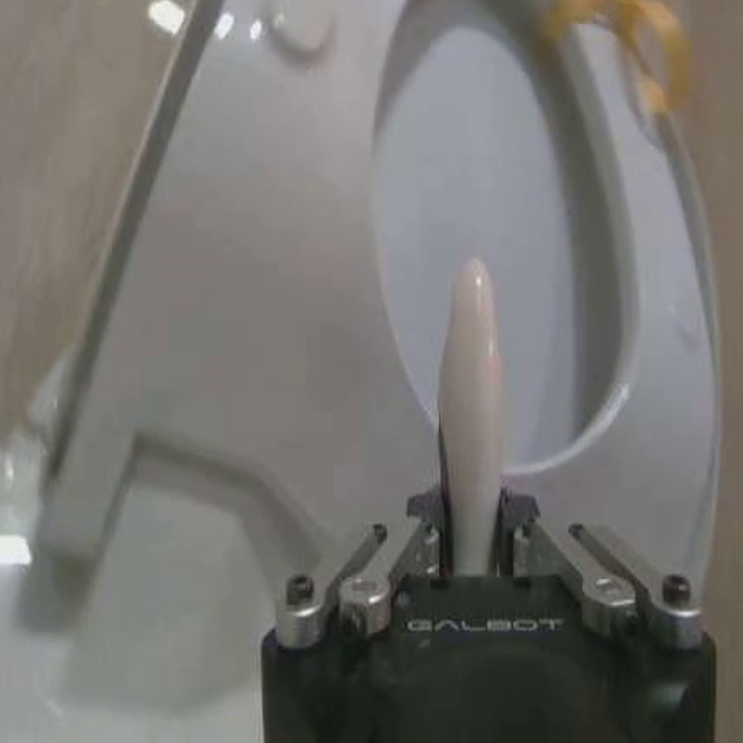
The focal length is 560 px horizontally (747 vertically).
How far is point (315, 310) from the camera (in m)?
0.262
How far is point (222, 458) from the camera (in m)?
0.253
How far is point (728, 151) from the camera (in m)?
0.836
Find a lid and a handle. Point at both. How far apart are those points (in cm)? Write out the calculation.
Lid: pixel (273, 292), depth ≈ 25.5 cm
Handle: pixel (470, 382), depth ≈ 19.0 cm
Difference across the image ≈ 9.0 cm
Depth difference = 25.5 - 19.0 = 6.5 cm
Straight-line distance = sqrt(difference across the image^2 + depth difference^2) = sqrt(9.0^2 + 6.5^2) = 11.1 cm
